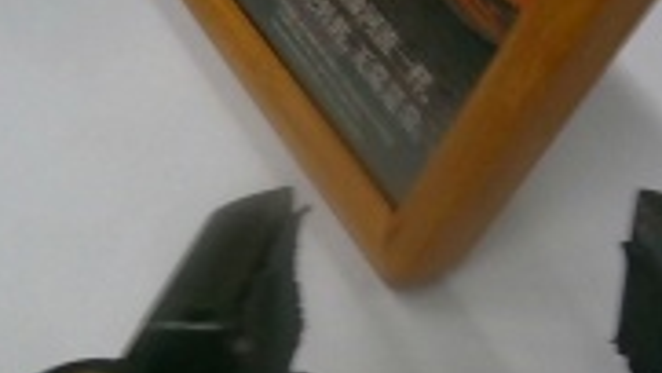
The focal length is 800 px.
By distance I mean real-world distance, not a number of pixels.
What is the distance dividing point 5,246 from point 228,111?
7.1 centimetres

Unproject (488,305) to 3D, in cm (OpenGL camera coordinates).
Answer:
(4.0, -3.0, -20.0)

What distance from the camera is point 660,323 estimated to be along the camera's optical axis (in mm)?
89

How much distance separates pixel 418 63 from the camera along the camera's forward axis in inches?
7.18

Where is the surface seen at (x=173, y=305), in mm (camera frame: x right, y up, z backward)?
(-15, -11, -77)

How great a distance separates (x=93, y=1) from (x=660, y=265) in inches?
8.56

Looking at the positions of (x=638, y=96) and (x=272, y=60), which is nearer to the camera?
(x=272, y=60)

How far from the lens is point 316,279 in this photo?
0.667 feet

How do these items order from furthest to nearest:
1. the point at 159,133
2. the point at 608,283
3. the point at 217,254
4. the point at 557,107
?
the point at 159,133
the point at 608,283
the point at 557,107
the point at 217,254

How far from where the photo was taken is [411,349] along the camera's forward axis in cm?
19.3

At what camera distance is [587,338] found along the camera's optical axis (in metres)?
0.195

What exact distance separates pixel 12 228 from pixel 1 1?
0.290 feet

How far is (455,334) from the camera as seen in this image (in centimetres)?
19.5

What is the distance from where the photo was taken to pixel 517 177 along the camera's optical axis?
174mm

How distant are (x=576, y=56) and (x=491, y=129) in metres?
0.022

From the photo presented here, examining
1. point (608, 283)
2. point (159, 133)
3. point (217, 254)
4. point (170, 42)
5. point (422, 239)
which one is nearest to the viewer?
point (217, 254)

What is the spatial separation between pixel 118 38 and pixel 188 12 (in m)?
0.023

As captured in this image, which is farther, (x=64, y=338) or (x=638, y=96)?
(x=638, y=96)

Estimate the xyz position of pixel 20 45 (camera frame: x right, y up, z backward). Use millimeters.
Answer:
(-93, 42, -248)

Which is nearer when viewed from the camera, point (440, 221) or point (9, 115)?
point (440, 221)

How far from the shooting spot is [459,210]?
0.578 feet

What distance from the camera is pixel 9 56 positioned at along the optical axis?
9.66 inches

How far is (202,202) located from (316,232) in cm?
3.2
